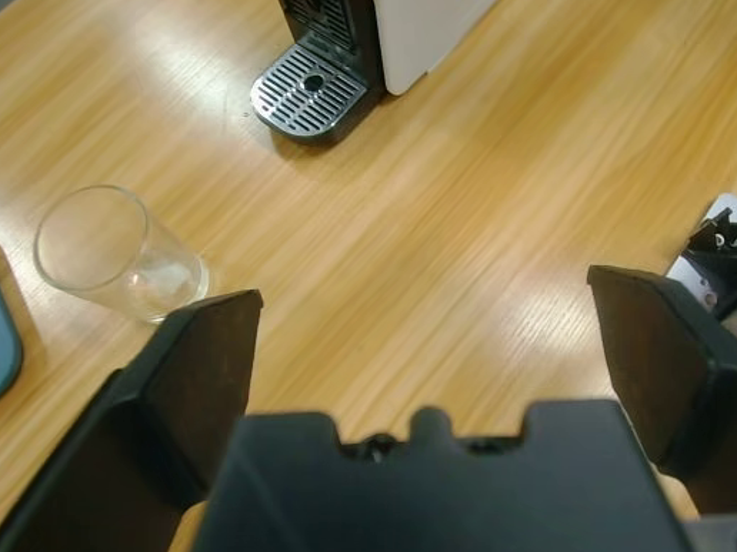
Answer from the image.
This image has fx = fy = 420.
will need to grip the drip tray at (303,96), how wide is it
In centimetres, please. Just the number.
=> 8.8
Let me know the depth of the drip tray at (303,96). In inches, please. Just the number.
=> 14.0
